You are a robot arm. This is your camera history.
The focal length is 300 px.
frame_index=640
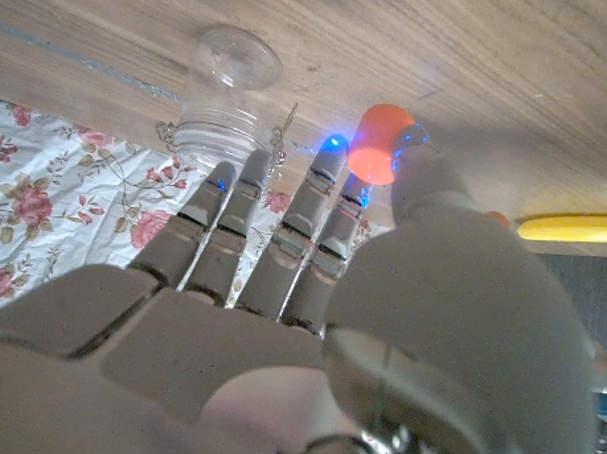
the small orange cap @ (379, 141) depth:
4.9 inches
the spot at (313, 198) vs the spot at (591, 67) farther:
the spot at (591, 67)
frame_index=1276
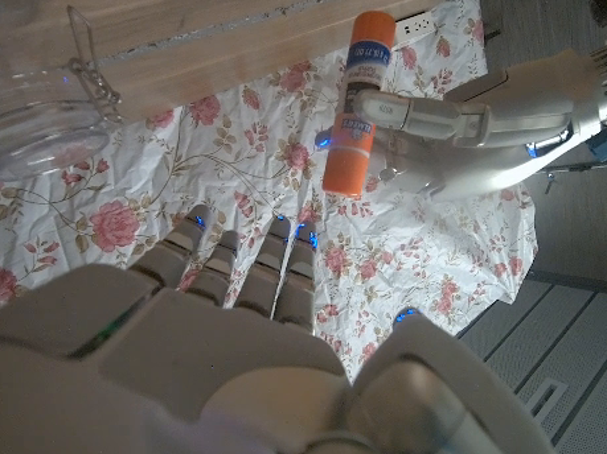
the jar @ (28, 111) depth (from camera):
5.8 inches
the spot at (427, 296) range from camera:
34.4 inches
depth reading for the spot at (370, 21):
7.6 inches
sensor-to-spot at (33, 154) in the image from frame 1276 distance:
6.3 inches
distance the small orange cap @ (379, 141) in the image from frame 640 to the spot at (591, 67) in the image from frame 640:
6.9 inches
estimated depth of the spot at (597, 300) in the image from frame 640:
57.0 inches
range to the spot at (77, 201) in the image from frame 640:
19.4 inches
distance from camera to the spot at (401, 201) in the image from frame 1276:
30.2 inches
